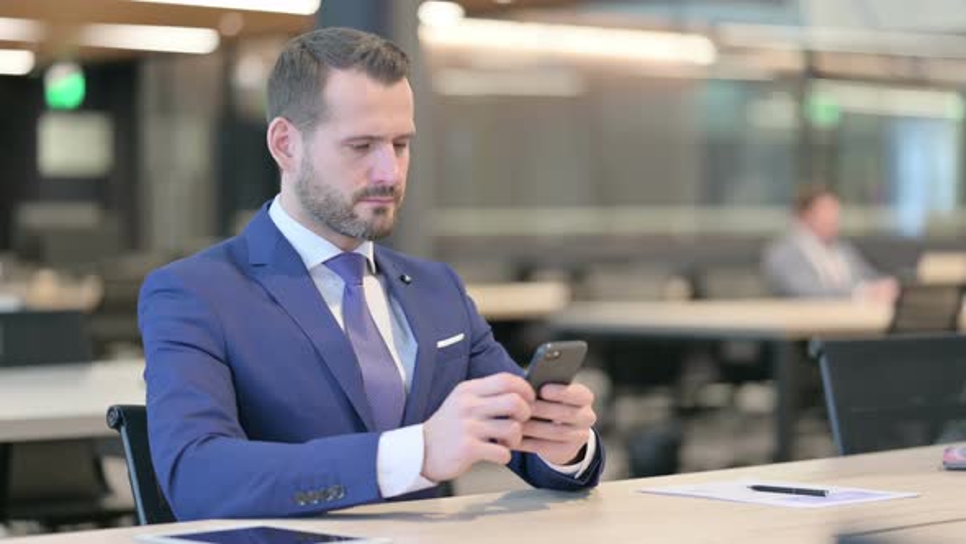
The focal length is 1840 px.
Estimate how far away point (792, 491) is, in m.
2.637
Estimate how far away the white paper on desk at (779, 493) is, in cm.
261.9
